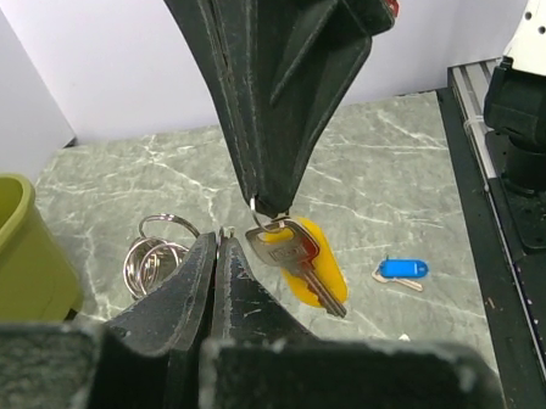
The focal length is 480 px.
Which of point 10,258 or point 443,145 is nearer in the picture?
point 10,258

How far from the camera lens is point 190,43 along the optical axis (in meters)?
0.159

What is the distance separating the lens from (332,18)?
0.175 m

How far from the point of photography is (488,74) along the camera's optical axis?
0.730 metres

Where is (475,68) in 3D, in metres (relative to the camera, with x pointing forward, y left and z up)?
(0.750, -0.312, 0.210)

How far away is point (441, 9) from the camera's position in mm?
707

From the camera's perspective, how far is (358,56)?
18.1 cm

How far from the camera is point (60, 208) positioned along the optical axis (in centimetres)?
75.7

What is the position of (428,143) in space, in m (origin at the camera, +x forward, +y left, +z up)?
(0.650, -0.207, 0.083)

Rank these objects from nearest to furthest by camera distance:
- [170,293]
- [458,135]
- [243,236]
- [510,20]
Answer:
[170,293]
[243,236]
[458,135]
[510,20]

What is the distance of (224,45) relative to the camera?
150mm

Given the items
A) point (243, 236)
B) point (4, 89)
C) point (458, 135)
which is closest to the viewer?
point (243, 236)

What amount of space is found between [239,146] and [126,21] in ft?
2.351

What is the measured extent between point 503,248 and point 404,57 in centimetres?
38.3

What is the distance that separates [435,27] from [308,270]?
0.666 meters

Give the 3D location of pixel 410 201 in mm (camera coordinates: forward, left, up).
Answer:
(579, -162, 4)

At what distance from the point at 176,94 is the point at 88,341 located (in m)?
0.865

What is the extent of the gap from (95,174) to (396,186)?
0.507 m

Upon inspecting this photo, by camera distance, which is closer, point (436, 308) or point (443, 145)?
point (436, 308)

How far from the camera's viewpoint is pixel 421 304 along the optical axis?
0.472 metres

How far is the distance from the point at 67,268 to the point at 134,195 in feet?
0.670

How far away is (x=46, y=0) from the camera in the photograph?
75.8 centimetres
